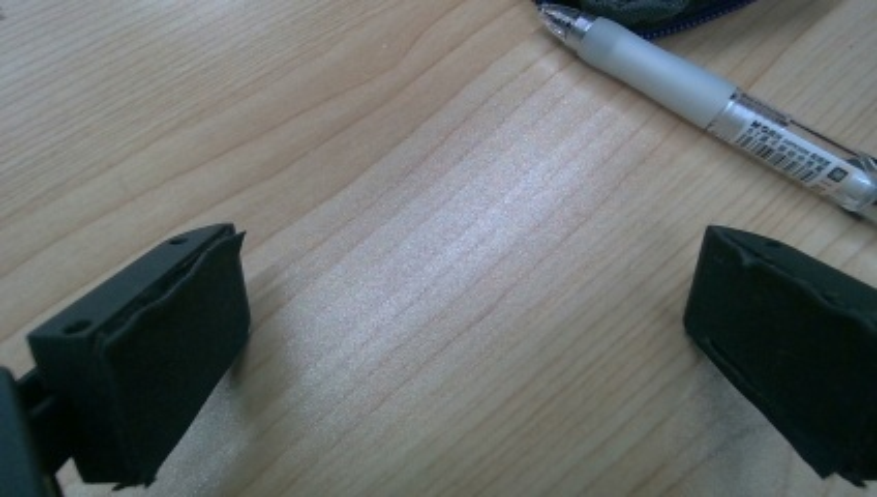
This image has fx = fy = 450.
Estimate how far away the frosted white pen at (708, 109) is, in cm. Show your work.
Actual span ~ 1.3 cm
Edges: (700, 126), (725, 79)
Span in the image = sqrt((725 - 700)**2 + (126 - 79)**2) = 53 px
Depth = focal length * actual span / span in the image = 450 * 1.3 / 53 = 11.0 cm
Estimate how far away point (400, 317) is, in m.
0.098
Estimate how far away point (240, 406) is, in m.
0.091
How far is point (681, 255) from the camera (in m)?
0.104
